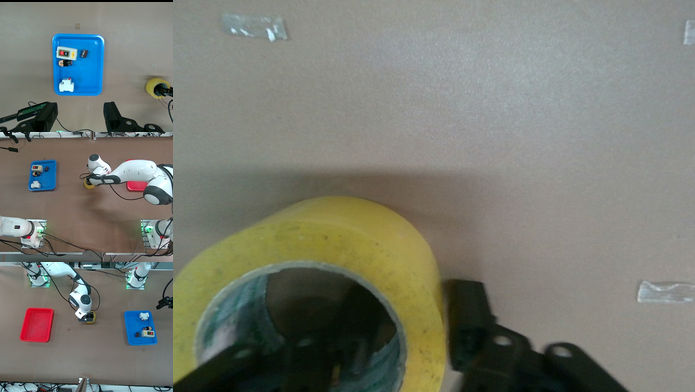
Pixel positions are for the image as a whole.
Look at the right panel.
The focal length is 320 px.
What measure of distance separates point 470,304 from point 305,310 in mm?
92

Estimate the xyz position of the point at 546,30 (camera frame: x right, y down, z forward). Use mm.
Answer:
(52, -76, 144)

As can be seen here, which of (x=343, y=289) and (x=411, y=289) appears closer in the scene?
(x=411, y=289)

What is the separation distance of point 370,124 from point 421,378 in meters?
0.111

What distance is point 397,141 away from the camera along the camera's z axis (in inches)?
6.03

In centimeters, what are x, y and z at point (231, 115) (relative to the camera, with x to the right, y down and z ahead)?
(-9.5, -3.8, 15.0)

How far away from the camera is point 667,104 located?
0.151 m

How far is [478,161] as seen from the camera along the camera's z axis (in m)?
0.155

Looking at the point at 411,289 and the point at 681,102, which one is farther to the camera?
the point at 681,102

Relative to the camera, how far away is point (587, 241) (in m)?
0.163

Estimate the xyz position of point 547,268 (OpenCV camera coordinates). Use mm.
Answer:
(60, 38, 166)

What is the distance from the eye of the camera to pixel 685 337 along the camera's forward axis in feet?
0.572

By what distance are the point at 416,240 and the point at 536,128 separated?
7.8 centimetres

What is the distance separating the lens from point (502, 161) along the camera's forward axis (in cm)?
15.5

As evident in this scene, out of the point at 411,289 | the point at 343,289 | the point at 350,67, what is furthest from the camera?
the point at 343,289

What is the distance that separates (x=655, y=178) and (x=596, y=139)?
0.123 ft

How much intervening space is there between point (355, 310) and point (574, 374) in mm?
81

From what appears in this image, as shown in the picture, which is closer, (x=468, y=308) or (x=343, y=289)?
(x=468, y=308)

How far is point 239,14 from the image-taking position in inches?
5.60

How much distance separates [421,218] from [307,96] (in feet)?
0.258

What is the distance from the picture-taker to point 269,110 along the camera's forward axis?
0.491 ft

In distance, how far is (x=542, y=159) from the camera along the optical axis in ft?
0.509

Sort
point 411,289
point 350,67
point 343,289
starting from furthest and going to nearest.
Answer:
1. point 343,289
2. point 350,67
3. point 411,289
